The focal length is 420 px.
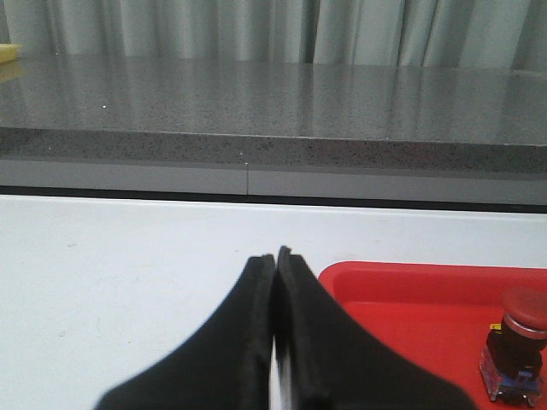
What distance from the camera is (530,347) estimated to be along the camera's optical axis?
0.274 m

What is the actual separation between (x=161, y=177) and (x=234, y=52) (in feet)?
2.126

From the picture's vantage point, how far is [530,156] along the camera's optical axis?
51.9 cm

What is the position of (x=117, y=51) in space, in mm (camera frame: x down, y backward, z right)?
(-365, -1145, -425)

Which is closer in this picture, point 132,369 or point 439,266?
point 132,369

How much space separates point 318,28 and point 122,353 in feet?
3.041

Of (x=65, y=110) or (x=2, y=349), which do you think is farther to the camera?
(x=65, y=110)

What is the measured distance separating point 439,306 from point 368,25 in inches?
33.61

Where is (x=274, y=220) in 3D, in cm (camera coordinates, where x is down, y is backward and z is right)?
(4.4, -52.8, 0.1)

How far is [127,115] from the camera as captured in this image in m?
0.594

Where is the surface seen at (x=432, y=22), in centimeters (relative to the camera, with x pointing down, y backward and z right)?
(-40.7, -105.1, 39.5)

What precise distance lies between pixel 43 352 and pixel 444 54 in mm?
1095

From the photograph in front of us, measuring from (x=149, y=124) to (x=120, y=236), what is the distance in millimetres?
158

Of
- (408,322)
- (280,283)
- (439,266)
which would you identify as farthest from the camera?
(439,266)

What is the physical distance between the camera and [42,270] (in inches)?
16.66

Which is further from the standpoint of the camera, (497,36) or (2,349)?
(497,36)

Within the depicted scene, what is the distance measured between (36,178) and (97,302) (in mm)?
273

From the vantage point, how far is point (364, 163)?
534 millimetres

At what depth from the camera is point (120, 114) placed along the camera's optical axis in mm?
597

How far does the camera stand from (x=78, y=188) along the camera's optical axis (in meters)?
0.578

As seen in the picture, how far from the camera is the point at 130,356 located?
1.075 feet

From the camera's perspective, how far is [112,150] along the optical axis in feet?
1.768

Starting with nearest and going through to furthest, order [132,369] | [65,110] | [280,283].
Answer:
[280,283] → [132,369] → [65,110]
